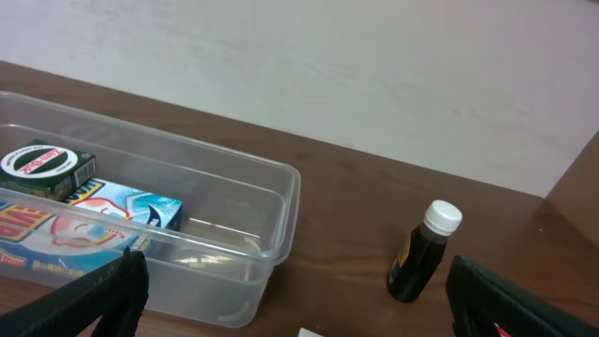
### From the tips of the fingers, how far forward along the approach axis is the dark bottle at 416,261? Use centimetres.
About 16.0 centimetres.

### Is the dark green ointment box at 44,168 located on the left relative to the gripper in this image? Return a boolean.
true

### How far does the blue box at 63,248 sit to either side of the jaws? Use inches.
From here, 6.5 inches to the left.

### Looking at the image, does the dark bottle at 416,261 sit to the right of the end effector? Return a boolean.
true

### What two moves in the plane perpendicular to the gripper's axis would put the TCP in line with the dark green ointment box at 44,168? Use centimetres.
Move the gripper 22.9 centimetres to the left and 4.3 centimetres down.

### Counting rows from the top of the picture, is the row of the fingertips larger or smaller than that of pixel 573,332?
The row number is smaller for the fingertips.

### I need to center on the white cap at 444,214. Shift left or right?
My answer: right.

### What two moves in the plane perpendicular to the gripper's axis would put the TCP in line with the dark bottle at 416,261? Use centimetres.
The in-plane displacement from the gripper axis to the dark bottle at 416,261 amounts to 11.6 centimetres to the right and 13.5 centimetres down.

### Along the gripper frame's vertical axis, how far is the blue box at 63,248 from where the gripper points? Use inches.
The up/down move of the end effector in its own frame that lines it up with the blue box at 63,248 is 2.7 inches down.

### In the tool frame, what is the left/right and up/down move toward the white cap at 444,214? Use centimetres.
Aligning the claw with the white cap at 444,214 in the gripper's own frame takes 13.4 centimetres to the right and 8.4 centimetres down.

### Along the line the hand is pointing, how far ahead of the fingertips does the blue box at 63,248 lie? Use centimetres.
9.6 centimetres in the pointing direction.

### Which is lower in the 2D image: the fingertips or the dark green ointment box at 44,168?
In the 2D image, the fingertips appear lower than the dark green ointment box at 44,168.

